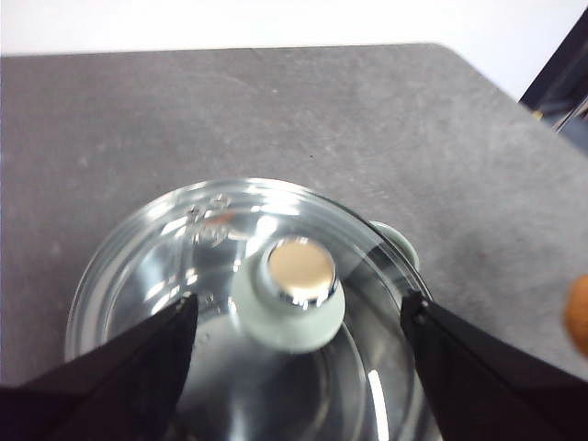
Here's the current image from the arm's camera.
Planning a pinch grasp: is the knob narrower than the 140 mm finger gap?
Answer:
yes
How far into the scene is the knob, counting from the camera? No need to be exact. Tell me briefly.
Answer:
That's 224 mm.
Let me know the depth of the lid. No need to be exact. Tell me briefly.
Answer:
248 mm, roughly.
